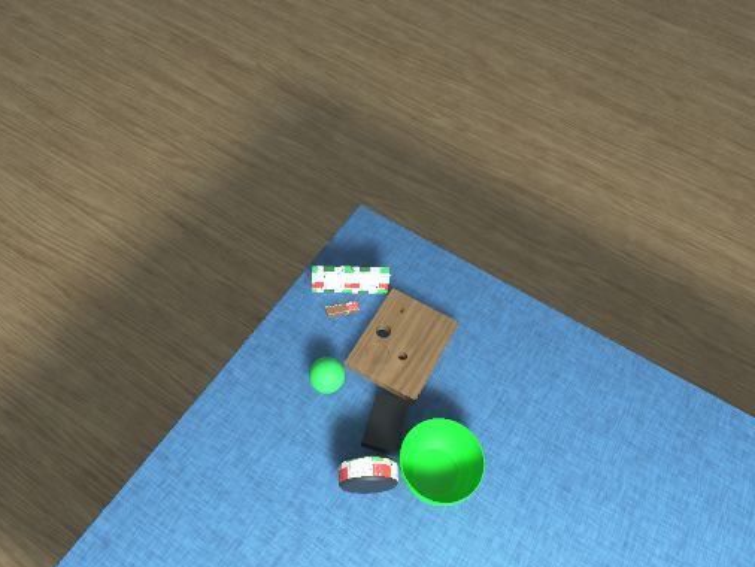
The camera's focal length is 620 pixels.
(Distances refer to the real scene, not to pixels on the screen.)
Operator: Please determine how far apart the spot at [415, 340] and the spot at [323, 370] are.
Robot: 7 inches
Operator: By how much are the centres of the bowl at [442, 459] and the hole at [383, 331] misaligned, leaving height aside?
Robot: 9 inches
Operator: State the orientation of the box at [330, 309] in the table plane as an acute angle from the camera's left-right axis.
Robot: 15°
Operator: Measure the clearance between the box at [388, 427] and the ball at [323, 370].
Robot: 2 inches
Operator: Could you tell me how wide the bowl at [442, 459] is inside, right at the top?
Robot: 5 inches
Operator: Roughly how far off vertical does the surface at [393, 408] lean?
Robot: 90°
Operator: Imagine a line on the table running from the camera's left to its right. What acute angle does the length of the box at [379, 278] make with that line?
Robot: 2°
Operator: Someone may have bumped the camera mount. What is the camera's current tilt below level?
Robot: 58°
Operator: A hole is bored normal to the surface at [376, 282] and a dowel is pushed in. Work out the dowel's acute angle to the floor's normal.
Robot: 89°
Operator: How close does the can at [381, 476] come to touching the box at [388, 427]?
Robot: 1 inch
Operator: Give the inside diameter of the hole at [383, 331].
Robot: 1 inch
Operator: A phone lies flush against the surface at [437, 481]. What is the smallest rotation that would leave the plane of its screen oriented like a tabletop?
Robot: 0°
